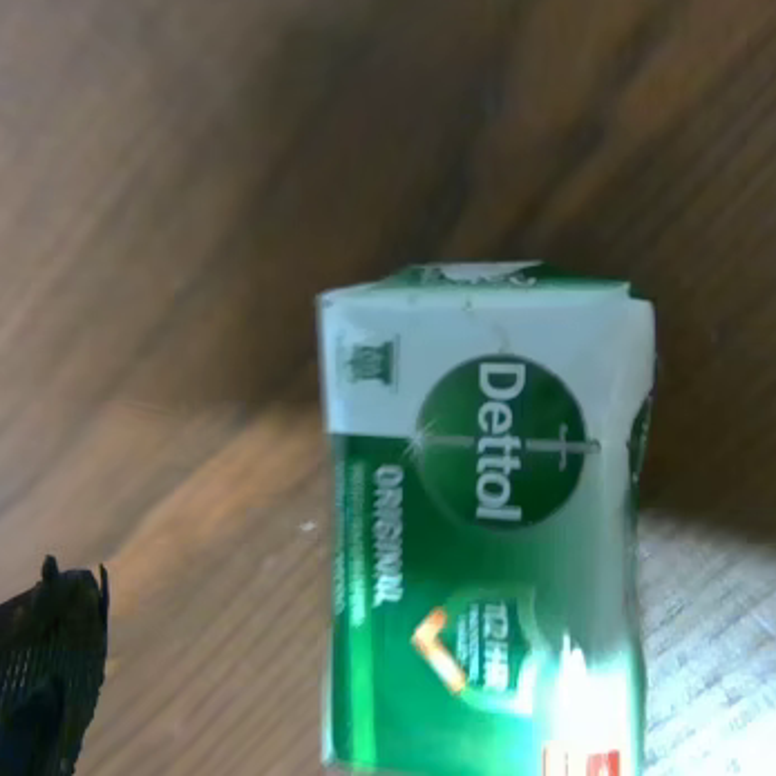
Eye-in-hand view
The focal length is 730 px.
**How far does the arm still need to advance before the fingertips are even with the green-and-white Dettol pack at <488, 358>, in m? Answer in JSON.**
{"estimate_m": 0.03}

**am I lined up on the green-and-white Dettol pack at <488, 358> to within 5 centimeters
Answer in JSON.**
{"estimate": true}

